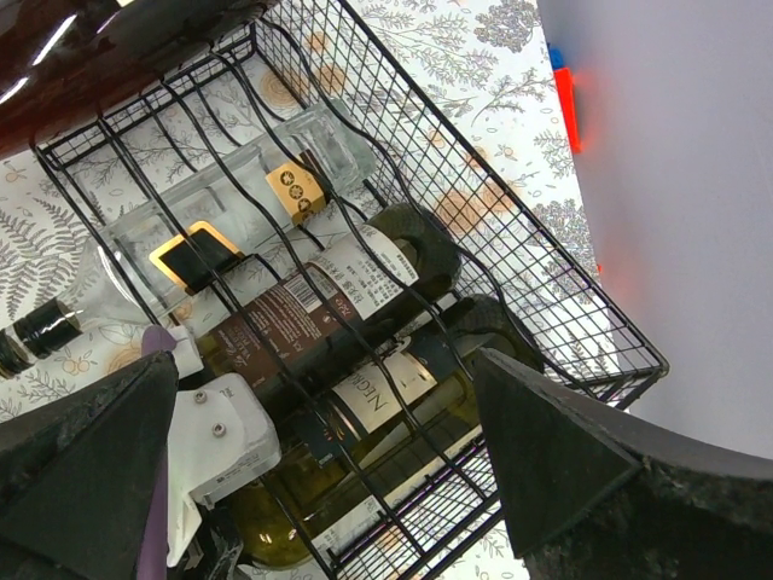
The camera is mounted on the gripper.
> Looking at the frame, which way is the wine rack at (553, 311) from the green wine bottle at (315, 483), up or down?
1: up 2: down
1
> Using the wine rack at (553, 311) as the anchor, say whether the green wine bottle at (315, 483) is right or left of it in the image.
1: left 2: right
1
